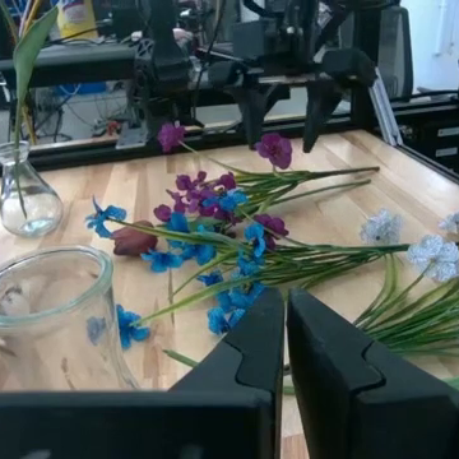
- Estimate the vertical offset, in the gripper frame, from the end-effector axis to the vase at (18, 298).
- 2.3 centimeters down
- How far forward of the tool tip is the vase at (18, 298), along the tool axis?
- ~4.3 centimeters
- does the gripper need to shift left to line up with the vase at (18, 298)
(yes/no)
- yes
